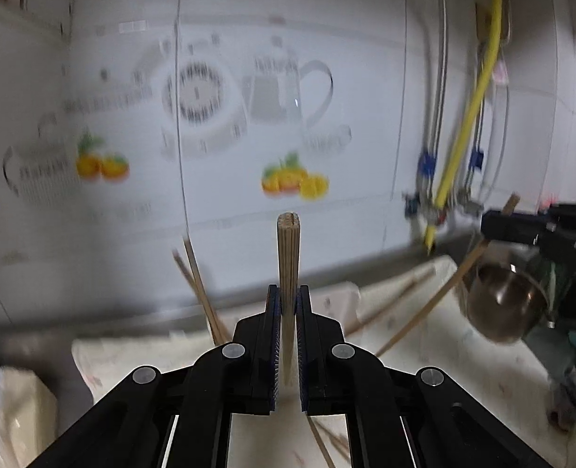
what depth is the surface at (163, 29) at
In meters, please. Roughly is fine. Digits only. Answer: 0.23
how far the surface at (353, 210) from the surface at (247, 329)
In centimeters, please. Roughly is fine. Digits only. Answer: 37
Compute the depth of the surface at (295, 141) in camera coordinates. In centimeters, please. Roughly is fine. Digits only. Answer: 35
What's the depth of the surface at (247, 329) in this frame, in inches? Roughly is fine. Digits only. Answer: 4
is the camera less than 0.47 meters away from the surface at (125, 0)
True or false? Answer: True.
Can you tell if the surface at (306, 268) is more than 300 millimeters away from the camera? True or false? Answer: True.
